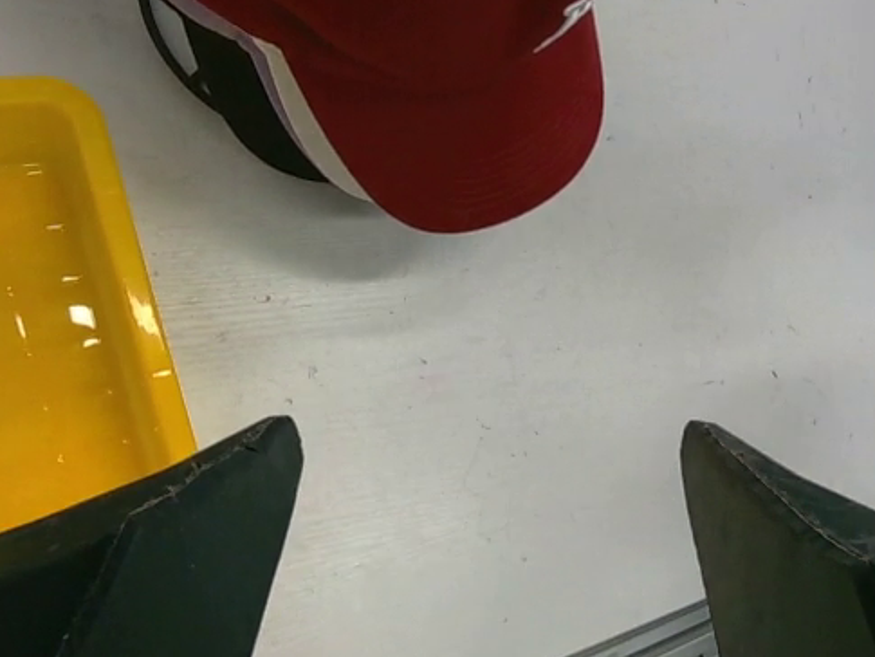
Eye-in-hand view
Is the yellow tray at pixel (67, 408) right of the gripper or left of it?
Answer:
For alignment with the yellow tray at pixel (67, 408), the direction of travel is left.
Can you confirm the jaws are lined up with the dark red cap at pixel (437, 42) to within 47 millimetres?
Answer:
Yes.
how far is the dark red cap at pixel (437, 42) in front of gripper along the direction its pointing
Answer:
Ignoring sideways offset, the dark red cap at pixel (437, 42) is ahead of the fingertips along the tool axis by 14.9 centimetres.
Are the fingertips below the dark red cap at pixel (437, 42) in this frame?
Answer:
Yes.
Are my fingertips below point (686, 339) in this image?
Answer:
Yes.
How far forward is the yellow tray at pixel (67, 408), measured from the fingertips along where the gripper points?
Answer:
In the gripper's forward direction, the gap from the tips to the yellow tray at pixel (67, 408) measures 10.3 centimetres.
